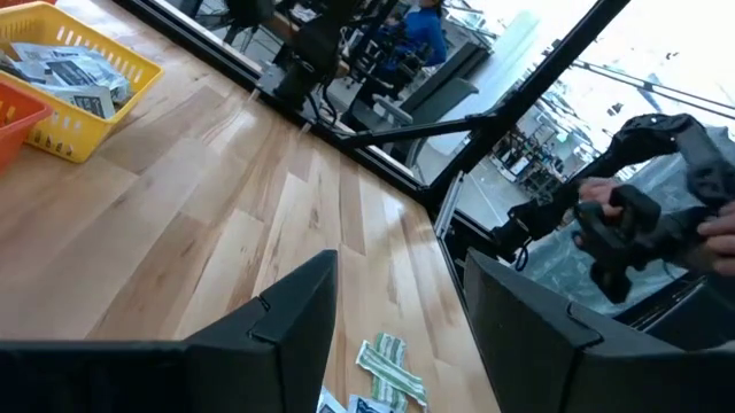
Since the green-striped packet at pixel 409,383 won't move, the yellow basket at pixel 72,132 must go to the right in the image to meet it.
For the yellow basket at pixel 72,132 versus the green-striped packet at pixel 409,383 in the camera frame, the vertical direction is up.
